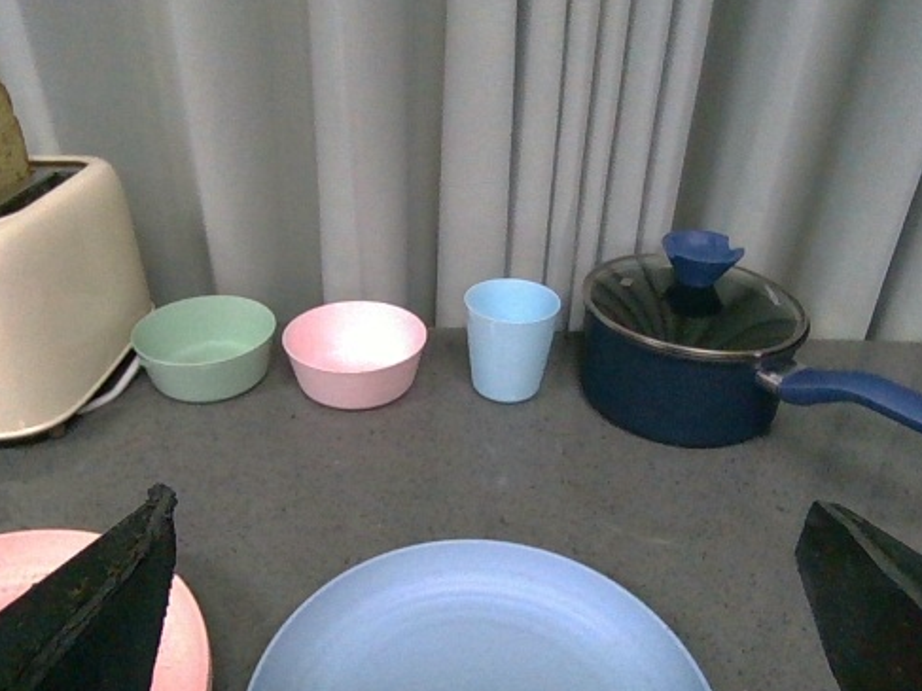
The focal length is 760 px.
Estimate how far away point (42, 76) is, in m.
0.606
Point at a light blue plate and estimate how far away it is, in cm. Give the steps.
Pixel: (485, 688)
Edges: (256, 669), (699, 669)
Apparent size = 699 - 256 = 443 px
Real size ≈ 21.6 cm
Depth = focal length * real size / apparent size = 760 * 21.6 / 443 = 37.1 cm
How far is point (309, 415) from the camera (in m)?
0.593
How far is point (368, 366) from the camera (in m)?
0.654
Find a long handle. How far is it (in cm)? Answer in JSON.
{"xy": [911, 415], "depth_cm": 44.9}
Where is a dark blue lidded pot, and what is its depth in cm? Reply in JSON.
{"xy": [693, 351], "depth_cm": 51.9}
